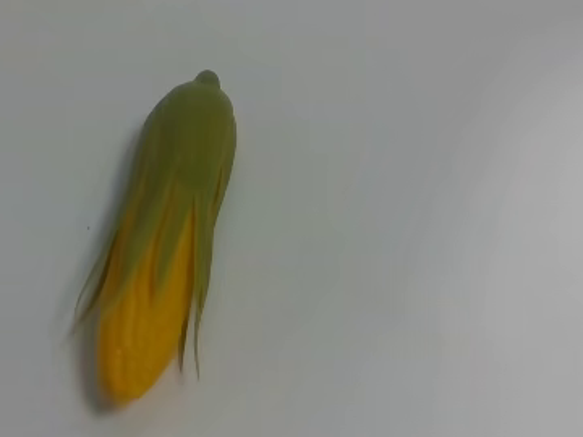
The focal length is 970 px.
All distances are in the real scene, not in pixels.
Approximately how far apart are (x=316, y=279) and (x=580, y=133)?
18.4cm

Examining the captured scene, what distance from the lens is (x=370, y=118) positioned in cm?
55.2

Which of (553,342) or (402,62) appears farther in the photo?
(402,62)

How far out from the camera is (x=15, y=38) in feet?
1.88

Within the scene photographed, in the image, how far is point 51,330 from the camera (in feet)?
1.46

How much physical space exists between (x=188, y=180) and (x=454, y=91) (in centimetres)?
19.1

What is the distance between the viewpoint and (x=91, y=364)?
0.43 metres

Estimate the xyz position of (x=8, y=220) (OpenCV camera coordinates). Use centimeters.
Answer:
(-14.2, 0.1, 48.3)

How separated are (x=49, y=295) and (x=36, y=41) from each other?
18.6cm

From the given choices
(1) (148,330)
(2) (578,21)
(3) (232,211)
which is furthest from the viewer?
(2) (578,21)

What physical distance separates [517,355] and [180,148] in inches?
7.28

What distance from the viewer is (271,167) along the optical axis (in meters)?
0.52

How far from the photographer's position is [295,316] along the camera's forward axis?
46.1cm

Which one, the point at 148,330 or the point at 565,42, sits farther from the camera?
the point at 565,42

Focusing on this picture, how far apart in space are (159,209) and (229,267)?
0.05 meters

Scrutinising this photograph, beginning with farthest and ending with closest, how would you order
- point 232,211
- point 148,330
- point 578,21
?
point 578,21 → point 232,211 → point 148,330

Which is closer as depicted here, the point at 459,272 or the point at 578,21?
the point at 459,272

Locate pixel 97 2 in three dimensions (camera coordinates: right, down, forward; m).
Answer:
(-0.119, -0.133, 0.599)

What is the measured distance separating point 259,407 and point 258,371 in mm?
18

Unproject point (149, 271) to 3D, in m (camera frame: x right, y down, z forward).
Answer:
(-0.062, 0.023, 0.425)

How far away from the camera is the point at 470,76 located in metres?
0.58

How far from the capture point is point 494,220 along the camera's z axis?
51.0cm

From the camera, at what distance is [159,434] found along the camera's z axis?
0.41 meters
